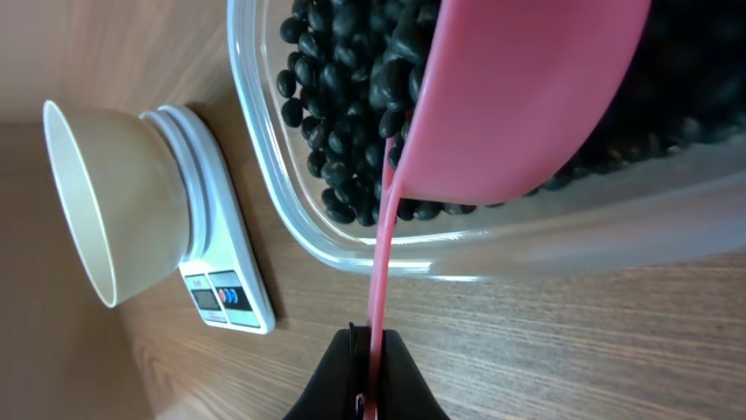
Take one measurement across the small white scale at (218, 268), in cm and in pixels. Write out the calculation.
Actual size ~ 21.2 cm
Edges: (166, 105), (239, 330)
Apparent size = sqrt((239 - 166)**2 + (330 - 105)**2) = 237 px
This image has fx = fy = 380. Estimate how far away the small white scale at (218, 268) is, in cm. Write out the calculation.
Distance from the camera = focal length * actual size / apparent size = 380 * 21.2 / 237 = 34.0 cm
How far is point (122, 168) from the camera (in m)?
0.26
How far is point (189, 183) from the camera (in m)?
0.30
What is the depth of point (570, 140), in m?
0.08
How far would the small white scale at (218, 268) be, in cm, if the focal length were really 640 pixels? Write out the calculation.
Distance from the camera = focal length * actual size / apparent size = 640 * 21.2 / 237 = 57.2 cm
